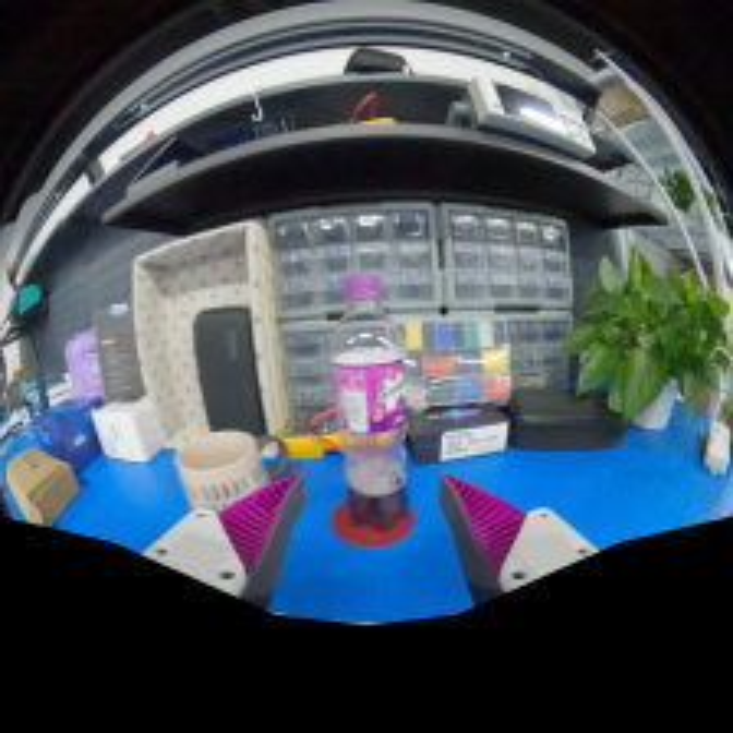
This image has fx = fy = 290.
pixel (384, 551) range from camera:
8.9 inches
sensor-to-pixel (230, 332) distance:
14.5 inches
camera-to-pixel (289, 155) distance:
11.7 inches
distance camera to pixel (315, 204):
21.7 inches
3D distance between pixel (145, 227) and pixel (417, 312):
22.2 inches
